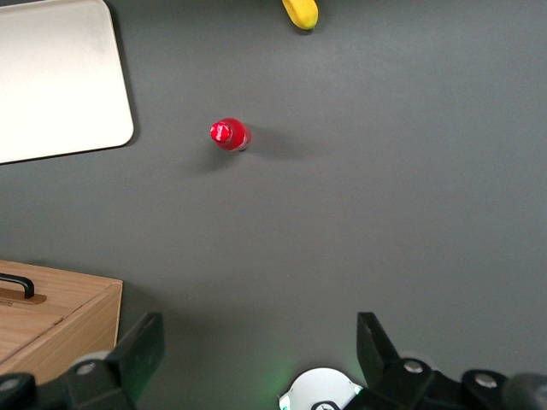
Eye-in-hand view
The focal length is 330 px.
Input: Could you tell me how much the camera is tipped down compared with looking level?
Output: Roughly 81°
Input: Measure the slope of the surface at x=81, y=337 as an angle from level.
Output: Roughly 88°
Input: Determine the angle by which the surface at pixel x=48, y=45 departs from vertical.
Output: Roughly 89°
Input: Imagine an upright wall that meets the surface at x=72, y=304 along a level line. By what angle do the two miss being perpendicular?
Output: Roughly 90°
